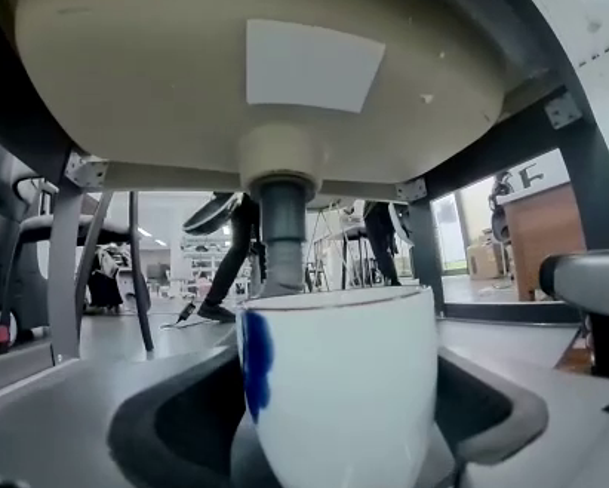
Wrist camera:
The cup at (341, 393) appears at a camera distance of 2.0 inches.
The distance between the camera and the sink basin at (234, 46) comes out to 4.1 inches.
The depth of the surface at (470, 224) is 137.9 inches.
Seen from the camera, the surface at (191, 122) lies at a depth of 6.3 inches.
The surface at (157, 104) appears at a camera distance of 5.4 inches.
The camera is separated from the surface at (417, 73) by 5.0 inches.
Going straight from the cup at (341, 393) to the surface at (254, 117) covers 7.0 inches.
